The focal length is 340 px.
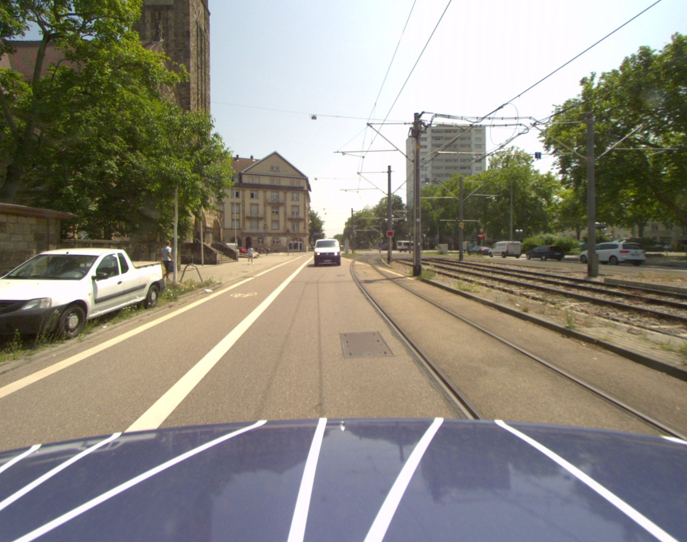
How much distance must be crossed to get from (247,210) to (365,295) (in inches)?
2822

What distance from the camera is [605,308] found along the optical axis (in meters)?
9.91

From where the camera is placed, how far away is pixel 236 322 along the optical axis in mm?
7563

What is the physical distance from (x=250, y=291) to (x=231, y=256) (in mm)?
22924

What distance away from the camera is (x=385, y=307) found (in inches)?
346

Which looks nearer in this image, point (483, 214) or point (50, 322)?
point (50, 322)

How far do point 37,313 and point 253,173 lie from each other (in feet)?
254

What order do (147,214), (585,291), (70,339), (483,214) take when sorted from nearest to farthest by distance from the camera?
(70,339)
(585,291)
(147,214)
(483,214)

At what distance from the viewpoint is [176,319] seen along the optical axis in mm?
8083

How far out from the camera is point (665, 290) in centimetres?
1227

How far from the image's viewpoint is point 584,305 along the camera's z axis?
10487 mm

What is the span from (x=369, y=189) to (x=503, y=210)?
2066 inches

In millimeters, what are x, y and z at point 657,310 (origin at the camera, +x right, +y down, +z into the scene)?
(8390, 1037, 9893)

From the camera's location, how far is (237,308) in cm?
937

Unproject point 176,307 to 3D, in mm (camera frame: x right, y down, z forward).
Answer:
(-4770, 1022, 9499)

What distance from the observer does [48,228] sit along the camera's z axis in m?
9.89

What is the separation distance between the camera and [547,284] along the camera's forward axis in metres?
14.8

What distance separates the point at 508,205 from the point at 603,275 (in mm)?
58678

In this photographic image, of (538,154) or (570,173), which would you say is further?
(570,173)

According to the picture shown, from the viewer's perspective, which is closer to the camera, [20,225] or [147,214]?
[20,225]

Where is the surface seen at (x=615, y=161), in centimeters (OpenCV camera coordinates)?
(2258, -920, 2958)

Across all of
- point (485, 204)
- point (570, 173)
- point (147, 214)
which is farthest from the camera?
point (485, 204)

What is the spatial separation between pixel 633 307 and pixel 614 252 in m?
19.2
